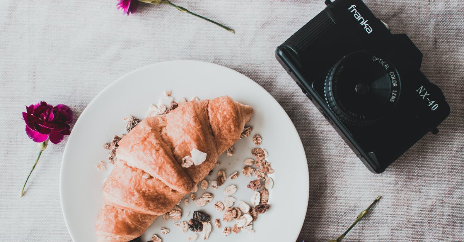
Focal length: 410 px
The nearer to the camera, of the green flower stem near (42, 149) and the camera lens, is the camera lens.
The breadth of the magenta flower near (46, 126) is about four centimetres.
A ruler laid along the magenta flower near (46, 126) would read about nine centimetres.
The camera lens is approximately six centimetres in width.
